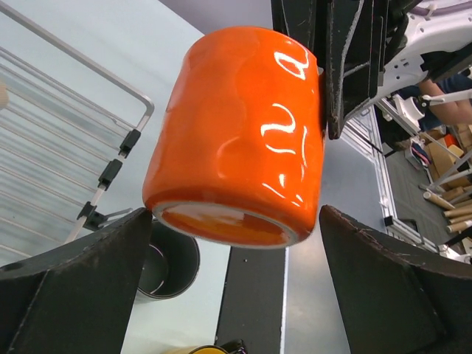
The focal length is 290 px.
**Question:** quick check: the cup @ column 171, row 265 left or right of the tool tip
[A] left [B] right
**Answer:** A

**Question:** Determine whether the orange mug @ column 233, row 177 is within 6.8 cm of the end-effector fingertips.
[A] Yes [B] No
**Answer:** A

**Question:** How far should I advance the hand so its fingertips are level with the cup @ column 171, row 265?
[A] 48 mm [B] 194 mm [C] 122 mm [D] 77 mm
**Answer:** D

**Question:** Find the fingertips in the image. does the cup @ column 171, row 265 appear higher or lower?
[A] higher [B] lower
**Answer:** B

